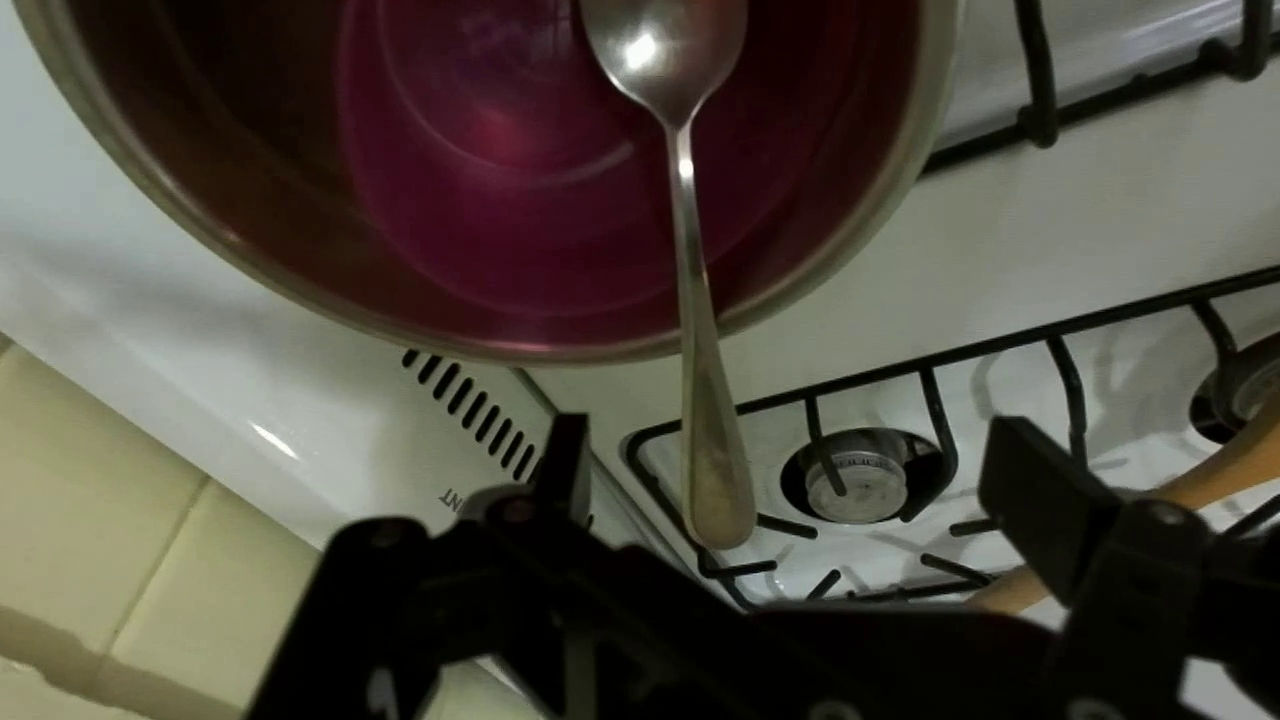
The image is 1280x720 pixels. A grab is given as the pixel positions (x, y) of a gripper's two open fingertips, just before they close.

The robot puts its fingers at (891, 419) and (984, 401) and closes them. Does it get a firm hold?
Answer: Yes

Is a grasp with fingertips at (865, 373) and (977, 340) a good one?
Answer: No

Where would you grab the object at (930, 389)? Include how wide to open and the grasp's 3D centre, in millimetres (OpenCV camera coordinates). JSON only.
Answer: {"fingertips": [[906, 413], [966, 400]], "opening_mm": 29, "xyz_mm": [146, 22, 368]}

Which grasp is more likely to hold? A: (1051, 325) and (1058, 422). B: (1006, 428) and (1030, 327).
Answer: A

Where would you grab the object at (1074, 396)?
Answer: [[1027, 383], [1094, 367]]

